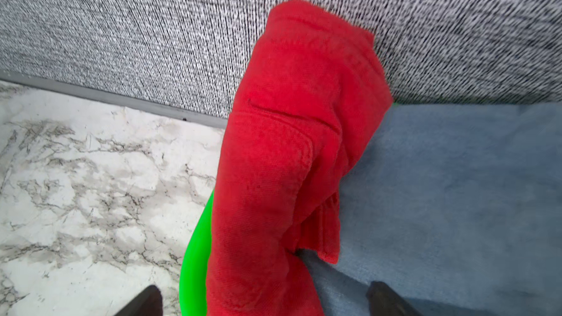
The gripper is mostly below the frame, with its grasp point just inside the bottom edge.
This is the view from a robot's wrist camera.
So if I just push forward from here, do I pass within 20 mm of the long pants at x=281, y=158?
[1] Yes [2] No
[2] No
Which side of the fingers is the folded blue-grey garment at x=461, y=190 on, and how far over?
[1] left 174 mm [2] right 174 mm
[2] right 174 mm
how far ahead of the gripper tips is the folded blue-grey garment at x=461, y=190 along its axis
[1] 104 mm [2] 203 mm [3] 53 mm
[1] 104 mm
